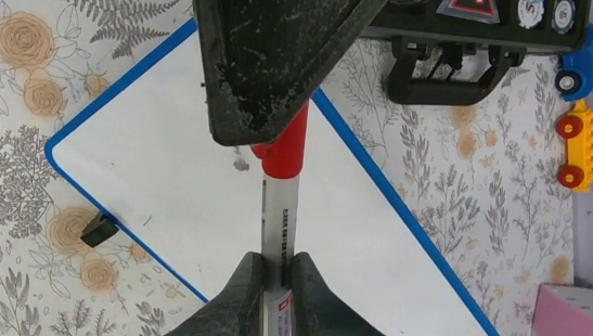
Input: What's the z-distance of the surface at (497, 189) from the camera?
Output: 0.570 metres.
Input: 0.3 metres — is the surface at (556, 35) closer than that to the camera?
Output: Nope.
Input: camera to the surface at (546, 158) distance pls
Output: 0.601 metres.
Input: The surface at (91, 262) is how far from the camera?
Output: 0.375 metres.
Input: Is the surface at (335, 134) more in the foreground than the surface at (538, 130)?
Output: Yep.
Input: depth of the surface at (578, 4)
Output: 0.514 metres.
